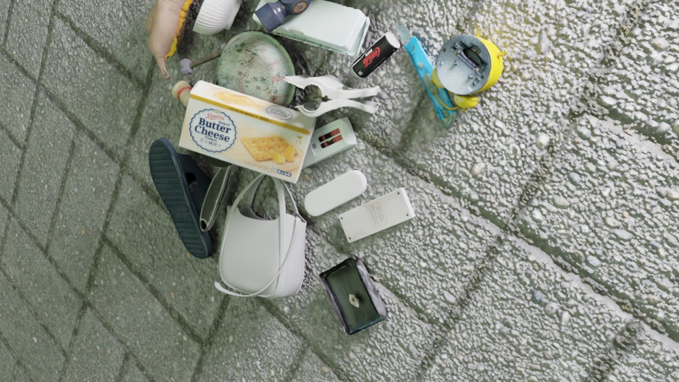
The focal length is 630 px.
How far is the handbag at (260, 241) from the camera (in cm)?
114.2
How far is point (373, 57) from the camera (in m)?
0.967
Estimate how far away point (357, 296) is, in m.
1.040
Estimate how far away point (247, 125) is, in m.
1.010
